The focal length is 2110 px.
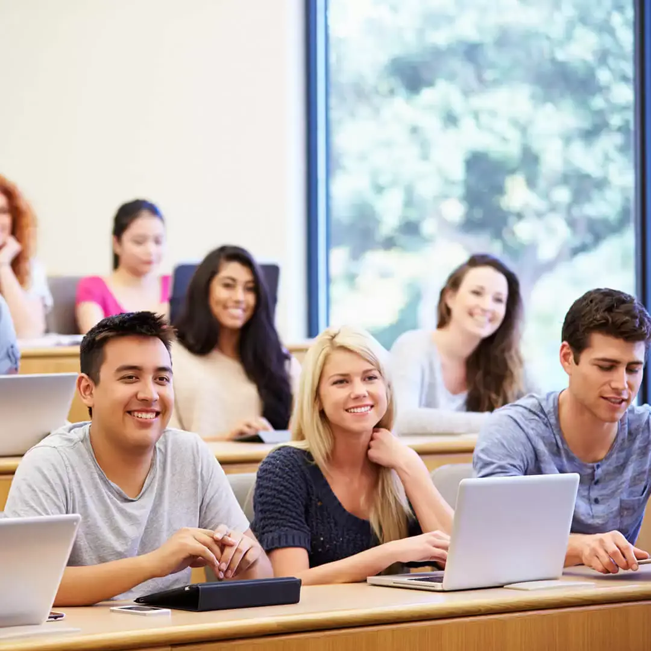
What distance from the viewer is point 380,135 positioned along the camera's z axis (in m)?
10.2

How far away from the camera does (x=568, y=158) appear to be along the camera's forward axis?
28.5 feet

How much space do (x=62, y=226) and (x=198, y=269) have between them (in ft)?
11.8

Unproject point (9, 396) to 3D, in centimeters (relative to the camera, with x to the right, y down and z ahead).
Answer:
(-72, 16, 479)

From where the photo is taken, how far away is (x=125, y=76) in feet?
34.3

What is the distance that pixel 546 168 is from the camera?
8843mm

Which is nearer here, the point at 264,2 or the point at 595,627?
the point at 595,627

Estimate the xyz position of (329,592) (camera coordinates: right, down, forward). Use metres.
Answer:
(0.01, 0.45, 3.56)

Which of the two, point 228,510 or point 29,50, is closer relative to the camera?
point 228,510

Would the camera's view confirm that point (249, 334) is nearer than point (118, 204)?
Yes

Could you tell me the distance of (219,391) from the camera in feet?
21.8

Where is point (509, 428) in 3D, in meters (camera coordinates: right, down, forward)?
(0.39, 0.22, 4.47)

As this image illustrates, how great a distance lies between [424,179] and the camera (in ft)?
32.5

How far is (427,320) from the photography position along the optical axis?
10.0 m

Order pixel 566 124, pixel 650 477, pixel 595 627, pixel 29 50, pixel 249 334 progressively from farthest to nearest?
1. pixel 29 50
2. pixel 566 124
3. pixel 249 334
4. pixel 650 477
5. pixel 595 627

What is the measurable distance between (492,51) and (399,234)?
1105 millimetres

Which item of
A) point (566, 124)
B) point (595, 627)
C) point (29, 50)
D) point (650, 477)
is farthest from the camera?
point (29, 50)

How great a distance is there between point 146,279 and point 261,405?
1.81 metres

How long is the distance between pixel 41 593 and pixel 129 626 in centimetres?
13

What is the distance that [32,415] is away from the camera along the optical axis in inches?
193

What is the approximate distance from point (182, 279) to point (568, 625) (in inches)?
153

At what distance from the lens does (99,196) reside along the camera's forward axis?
408 inches

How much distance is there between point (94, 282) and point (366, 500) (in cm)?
393
